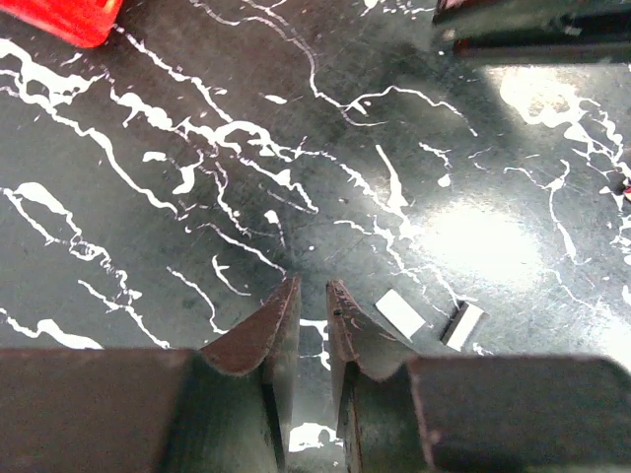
is the surface at (x=264, y=371) further away than 100 millimetres from cam
(yes/no)
no
What's the straight distance from the surface at (x=418, y=279) over to the surface at (x=487, y=298)?
38 millimetres
what depth is the surface at (x=487, y=298) at
202 millimetres
How far does the surface at (x=390, y=282) lie from the point of view of this shot?
202 millimetres
the depth at the surface at (x=438, y=350)?
205 millimetres
